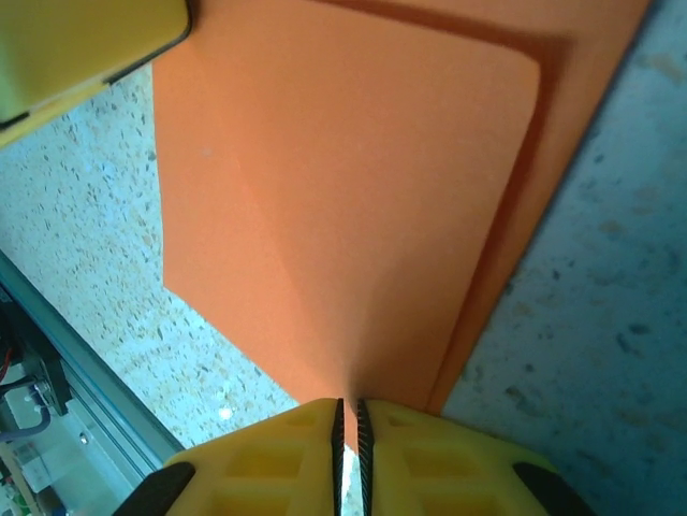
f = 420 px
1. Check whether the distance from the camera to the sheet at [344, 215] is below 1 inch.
No.
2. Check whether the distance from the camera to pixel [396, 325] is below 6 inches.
Yes.
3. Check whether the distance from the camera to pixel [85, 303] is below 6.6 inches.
No.
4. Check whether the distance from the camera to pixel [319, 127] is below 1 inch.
No.
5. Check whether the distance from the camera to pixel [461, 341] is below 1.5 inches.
No.
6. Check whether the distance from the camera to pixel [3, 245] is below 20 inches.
Yes.
